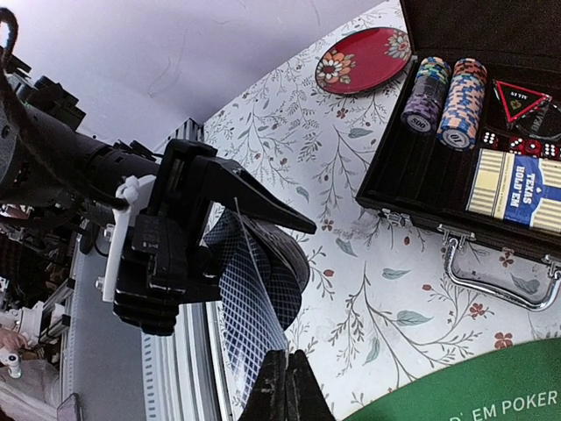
**Question:** Is pixel <55, 401> less than 40 centimetres out from the lens?
**Answer:** no

**Question:** Camera distance of pixel <425, 400> in centimeters? Leave out the unit.
**Answer:** 18.6

**Question:** How far away does pixel <136, 346> sit from the point where this was shot in centimeters? Leave out the unit.
**Answer:** 41.3

**Question:** Is pixel <241, 211> in excess of 36 centimetres from the lens?
**Answer:** no

**Question:** Pixel <147, 183> is how far from the camera in centimeters? Leave out the unit.
**Answer:** 15.2

**Question:** Checking: how far is pixel <425, 400> from pixel <252, 224> in centimeters? Leave out the unit.
**Answer:** 19.6

**Question:** Quick check: how far is pixel <147, 183> from pixel <260, 73> in centimeters? Leave out the unit.
**Answer:** 54.4

**Question:** What's the length of the vector from pixel <136, 346> to pixel <241, 211> in centimeters? Leave out the unit.
**Answer:** 39.4

